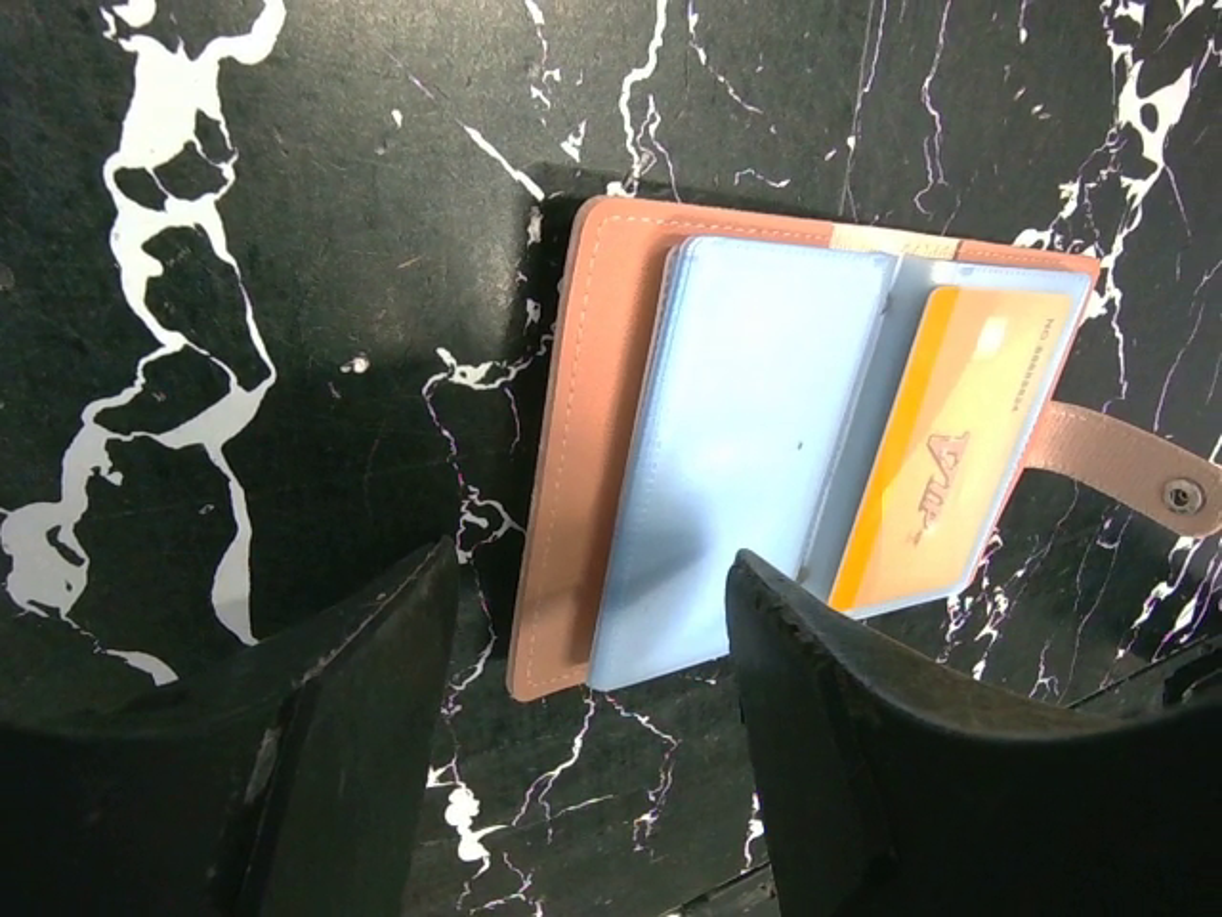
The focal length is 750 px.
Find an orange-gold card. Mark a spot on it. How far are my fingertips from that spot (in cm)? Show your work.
Where the fingertips would meet: pixel (588, 559), depth ≈ 14.9 cm
Orange-gold card: pixel (974, 392), depth ≈ 18.1 cm
Ahead = object depth - fingertip depth = 18.1 - 14.9 = 3.2 cm
Right of the fingertips ≈ 9.3 cm
Down from the fingertips ≈ -3.6 cm
Total distance = sqrt(ahead^2 + right^2 + down^2) = sqrt(3.2^2 + 9.3^2 + (-3.6)^2) = 10.5 cm
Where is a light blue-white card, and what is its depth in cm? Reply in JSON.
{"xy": [766, 329], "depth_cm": 13.8}
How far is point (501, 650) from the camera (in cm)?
16.7
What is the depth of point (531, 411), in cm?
14.4
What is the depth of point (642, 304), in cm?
12.9
